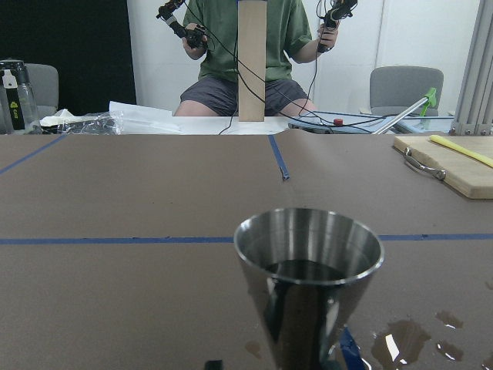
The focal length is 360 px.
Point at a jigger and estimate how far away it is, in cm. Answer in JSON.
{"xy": [309, 261], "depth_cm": 18.4}
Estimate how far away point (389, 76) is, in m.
2.231
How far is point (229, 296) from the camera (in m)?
0.269
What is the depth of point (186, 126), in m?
1.238
